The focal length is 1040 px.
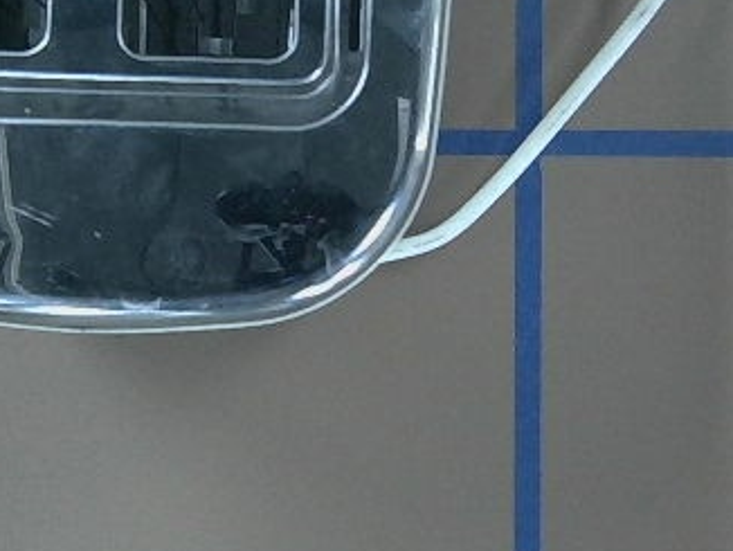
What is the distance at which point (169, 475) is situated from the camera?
399 millimetres

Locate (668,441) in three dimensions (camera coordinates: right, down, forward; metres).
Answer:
(0.114, 0.063, 0.407)

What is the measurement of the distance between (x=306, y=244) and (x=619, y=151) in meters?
0.222

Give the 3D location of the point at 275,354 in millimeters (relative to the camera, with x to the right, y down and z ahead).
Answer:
(-35, 30, 401)

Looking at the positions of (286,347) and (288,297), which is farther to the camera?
(286,347)

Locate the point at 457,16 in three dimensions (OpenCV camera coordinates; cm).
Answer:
(3.5, -10.0, 40.6)

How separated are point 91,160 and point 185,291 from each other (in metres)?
0.034

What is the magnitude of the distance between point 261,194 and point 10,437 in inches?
8.95

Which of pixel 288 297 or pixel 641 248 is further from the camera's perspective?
pixel 641 248

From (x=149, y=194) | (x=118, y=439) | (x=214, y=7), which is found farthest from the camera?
(x=118, y=439)

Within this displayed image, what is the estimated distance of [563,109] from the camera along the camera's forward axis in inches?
15.28

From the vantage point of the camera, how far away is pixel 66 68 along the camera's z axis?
0.216 m

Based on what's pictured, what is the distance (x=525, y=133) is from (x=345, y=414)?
128mm

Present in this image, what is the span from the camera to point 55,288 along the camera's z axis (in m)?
0.216

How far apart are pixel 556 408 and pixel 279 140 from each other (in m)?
0.223

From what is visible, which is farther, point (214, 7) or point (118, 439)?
point (118, 439)

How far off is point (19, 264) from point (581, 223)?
0.247m

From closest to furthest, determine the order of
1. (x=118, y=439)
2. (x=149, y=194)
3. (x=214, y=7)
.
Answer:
(x=149, y=194), (x=214, y=7), (x=118, y=439)

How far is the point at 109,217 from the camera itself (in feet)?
0.708

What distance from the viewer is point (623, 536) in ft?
1.333

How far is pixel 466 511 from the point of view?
0.404 meters

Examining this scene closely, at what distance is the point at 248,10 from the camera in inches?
12.42

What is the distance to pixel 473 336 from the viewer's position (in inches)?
15.92
